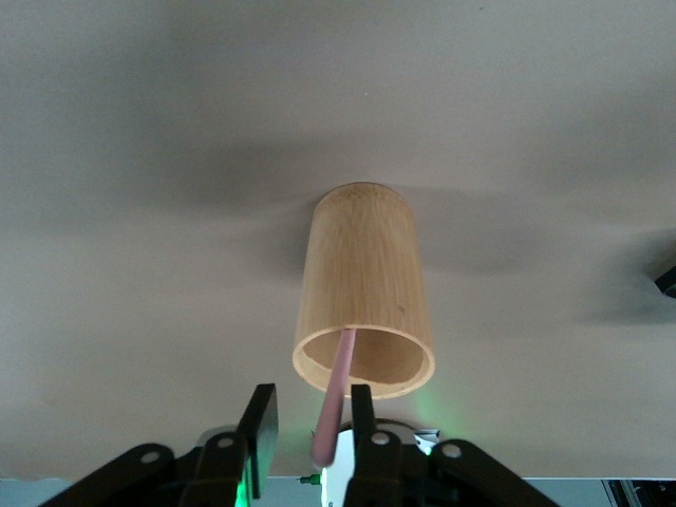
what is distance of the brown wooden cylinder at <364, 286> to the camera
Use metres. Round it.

approx. 0.23 m

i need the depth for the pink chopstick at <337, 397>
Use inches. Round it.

approx. 7 in

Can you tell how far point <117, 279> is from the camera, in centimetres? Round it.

approx. 38 cm

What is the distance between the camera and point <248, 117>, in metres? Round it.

approx. 0.26 m

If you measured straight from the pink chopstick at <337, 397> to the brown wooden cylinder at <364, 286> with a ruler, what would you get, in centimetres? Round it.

approx. 7 cm

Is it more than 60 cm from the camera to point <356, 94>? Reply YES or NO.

NO

